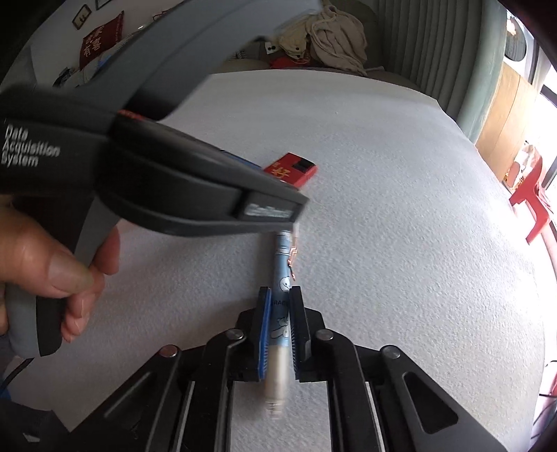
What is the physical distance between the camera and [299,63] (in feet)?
2.747

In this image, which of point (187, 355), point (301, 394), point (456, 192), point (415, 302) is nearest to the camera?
point (187, 355)

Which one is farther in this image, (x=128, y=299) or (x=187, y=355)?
(x=128, y=299)

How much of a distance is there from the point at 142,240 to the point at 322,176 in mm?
169

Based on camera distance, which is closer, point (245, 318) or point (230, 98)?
point (245, 318)

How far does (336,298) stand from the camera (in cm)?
12.7

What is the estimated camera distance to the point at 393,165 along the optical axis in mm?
200

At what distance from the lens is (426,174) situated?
19.3cm

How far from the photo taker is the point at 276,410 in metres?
0.087

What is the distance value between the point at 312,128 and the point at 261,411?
0.281 m

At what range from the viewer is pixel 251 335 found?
0.266ft

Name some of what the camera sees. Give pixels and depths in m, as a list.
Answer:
- light-blue cartoon-print pen (283, 278): 0.125 m

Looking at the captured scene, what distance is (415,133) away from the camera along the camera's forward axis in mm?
246

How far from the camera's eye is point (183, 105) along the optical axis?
32.7cm

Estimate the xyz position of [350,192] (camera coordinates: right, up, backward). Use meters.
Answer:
(0.060, 0.039, -0.176)

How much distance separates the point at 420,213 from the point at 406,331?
10.7cm

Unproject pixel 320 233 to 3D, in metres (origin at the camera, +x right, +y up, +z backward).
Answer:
(0.029, 0.003, -0.154)

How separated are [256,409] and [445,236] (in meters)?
0.194
